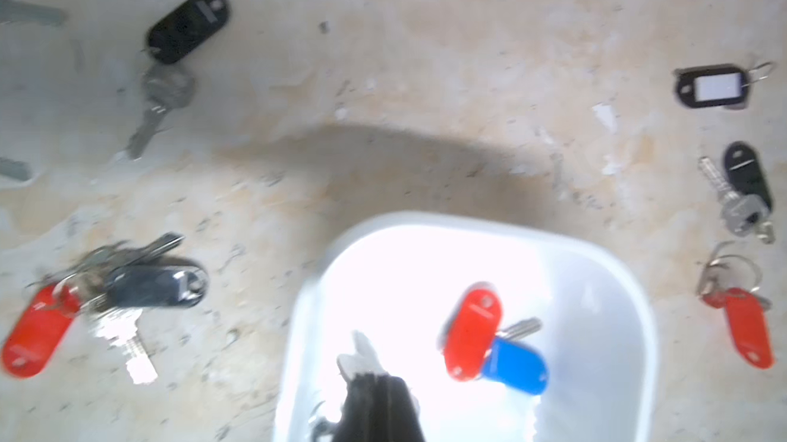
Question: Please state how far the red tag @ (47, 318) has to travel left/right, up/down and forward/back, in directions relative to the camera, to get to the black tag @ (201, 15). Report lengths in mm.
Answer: right 76; up 149; forward 8

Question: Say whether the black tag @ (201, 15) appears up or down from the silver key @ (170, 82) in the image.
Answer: up

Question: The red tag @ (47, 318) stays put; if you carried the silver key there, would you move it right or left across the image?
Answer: left

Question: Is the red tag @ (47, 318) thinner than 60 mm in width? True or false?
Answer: true

